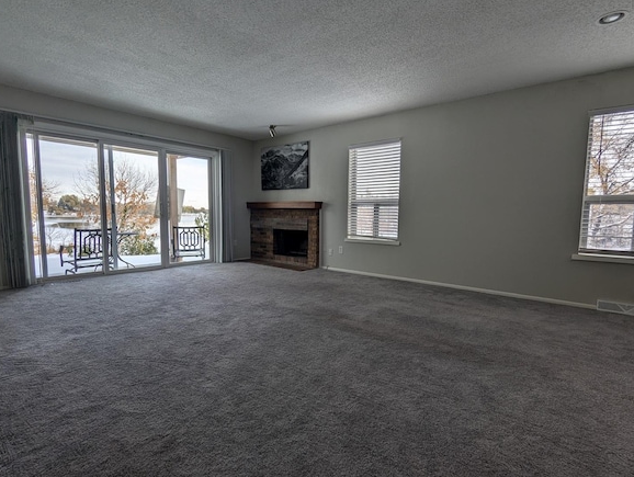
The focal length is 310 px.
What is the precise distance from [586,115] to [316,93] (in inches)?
118

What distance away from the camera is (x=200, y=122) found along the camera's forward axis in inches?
209

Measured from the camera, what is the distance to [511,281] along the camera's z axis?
3.75 metres

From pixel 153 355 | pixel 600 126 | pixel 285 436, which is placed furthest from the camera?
pixel 600 126

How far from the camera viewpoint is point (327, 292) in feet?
12.8

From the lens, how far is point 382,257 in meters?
4.89

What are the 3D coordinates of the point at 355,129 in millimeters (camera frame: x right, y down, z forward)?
(657, -1813, 5121)

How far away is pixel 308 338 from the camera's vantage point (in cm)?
244

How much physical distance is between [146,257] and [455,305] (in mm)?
5121

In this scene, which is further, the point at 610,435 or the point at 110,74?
the point at 110,74

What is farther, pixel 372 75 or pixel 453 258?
pixel 453 258

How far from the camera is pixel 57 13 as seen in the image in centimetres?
236

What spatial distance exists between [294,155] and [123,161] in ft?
9.52

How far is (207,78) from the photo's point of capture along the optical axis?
3.47 metres

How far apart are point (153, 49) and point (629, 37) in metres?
4.11

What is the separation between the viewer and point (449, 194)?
13.8 ft

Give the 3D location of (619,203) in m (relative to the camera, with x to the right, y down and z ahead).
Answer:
(3.15, -0.36, 3.16)

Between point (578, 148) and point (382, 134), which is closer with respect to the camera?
point (578, 148)

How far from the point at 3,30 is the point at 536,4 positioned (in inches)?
164

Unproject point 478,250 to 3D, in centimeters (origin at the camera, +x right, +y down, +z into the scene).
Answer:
(213, 16, 399)

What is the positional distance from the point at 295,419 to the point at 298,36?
2.82 metres

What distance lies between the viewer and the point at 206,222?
6221 millimetres

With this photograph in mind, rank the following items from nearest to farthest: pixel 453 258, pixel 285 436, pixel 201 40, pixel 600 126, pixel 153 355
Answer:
pixel 285 436
pixel 153 355
pixel 201 40
pixel 600 126
pixel 453 258
